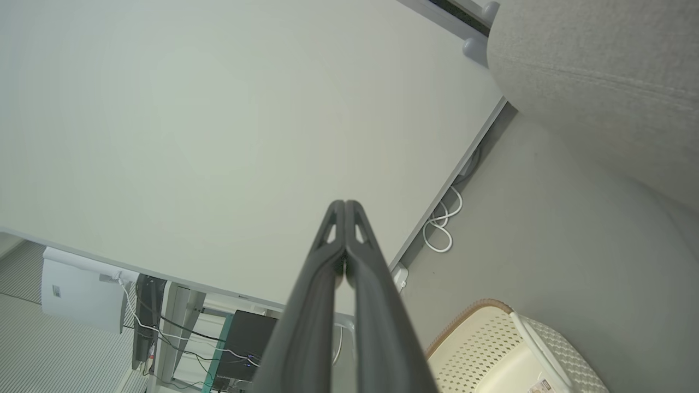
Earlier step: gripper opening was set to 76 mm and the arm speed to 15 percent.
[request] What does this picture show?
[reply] A tilted view past dark gripper fingers shows a large white panel, a grey floor, a cream basket with holes, a grey fabric object and some loose cables.
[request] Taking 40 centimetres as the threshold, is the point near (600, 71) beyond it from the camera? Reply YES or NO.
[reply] NO
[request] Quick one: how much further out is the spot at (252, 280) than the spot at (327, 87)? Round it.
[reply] 27 centimetres
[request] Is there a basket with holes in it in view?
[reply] Yes, there is.
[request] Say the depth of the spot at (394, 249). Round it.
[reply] 88 centimetres
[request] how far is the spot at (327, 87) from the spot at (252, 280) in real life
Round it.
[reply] 67 centimetres
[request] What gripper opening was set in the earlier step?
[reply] 76 mm
